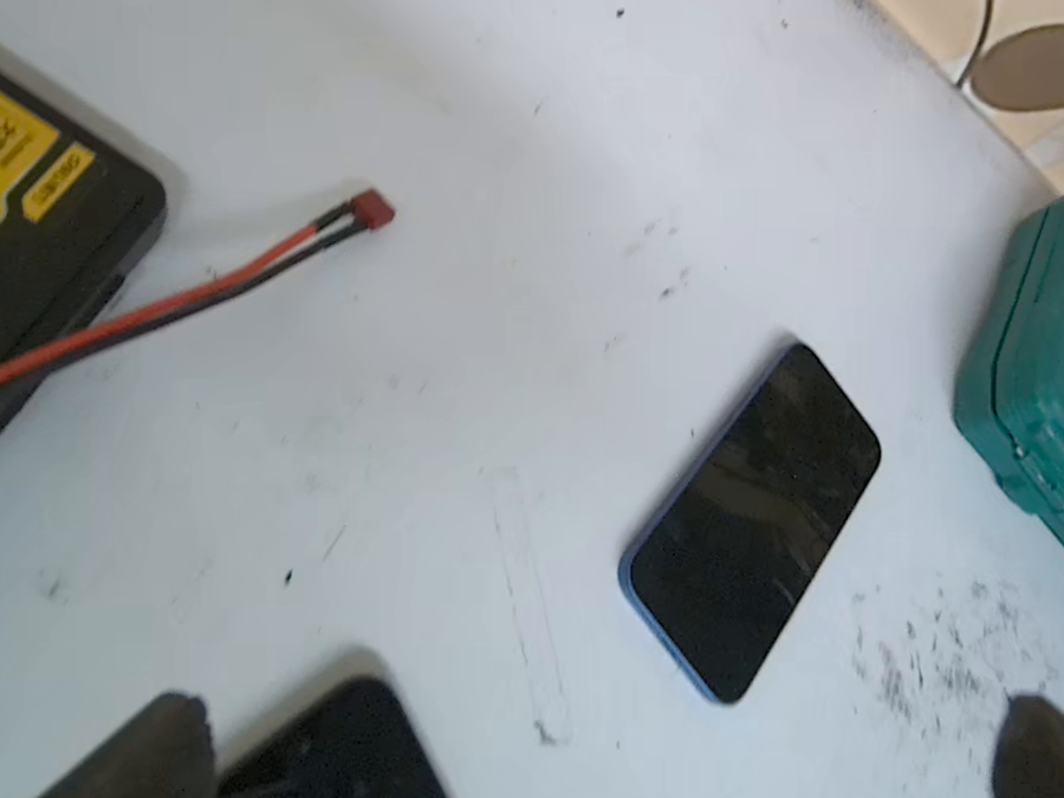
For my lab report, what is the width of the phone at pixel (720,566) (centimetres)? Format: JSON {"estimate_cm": 7.1}
